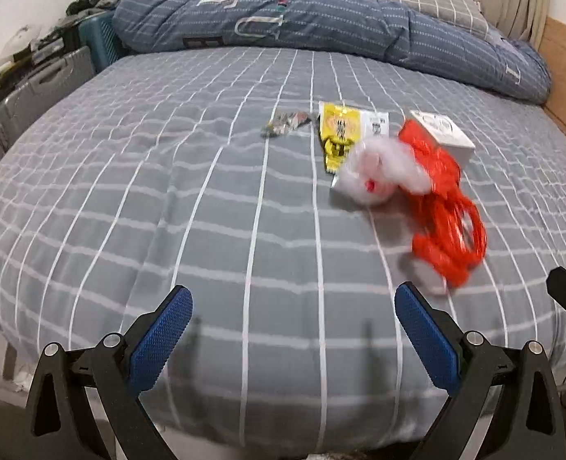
The spot at 307,346 or the spot at 301,191, farther from camera? Tell me briefly.
The spot at 301,191.
The spot at 361,313 — depth? Tell me briefly.
Approximately 148 mm.
Can you tell me whether the spot at 328,417 or the spot at 252,212 is closer to the camera? Tell me briefly.
It looks like the spot at 328,417 is nearer.
What's the z-distance of the spot at 352,172 from the camera? Tell me briefly.
The camera is 192 mm from the spot at 352,172.
Tell me the distance from the camera to the spot at 487,212. Tell me briefly.
208 mm, roughly.
